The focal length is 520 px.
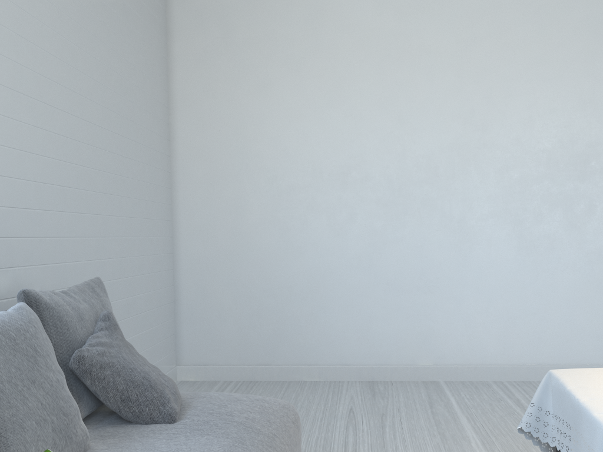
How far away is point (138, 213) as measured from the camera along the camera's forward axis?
4057mm

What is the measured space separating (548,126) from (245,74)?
2665 millimetres

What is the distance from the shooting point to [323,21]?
4.64 meters

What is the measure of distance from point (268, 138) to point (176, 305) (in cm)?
174

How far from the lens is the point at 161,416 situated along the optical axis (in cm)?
212

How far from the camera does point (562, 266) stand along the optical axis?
441cm

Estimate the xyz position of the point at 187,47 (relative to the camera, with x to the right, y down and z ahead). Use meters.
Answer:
(-1.04, -1.72, 4.78)

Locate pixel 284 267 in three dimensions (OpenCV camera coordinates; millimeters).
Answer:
(-155, 287, 4673)

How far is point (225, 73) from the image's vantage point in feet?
15.5

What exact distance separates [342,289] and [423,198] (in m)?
1.06

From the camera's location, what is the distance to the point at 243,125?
4.72 metres

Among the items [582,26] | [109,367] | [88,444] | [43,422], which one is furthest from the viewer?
[582,26]

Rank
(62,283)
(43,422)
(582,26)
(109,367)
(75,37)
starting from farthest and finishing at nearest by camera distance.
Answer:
(582,26) → (75,37) → (62,283) → (109,367) → (43,422)

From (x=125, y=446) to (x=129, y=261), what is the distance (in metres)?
2.18

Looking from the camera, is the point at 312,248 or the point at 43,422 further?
the point at 312,248

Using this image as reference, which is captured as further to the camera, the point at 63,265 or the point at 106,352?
the point at 63,265

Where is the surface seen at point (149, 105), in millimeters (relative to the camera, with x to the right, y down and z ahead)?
(-1266, -1085, 4343)

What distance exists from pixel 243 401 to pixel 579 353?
329cm

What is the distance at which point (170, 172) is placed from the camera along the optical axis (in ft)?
15.7

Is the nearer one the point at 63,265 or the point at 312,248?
the point at 63,265

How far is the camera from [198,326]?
4.76 m

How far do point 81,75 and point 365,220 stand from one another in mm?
2509

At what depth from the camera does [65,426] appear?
1.73 meters
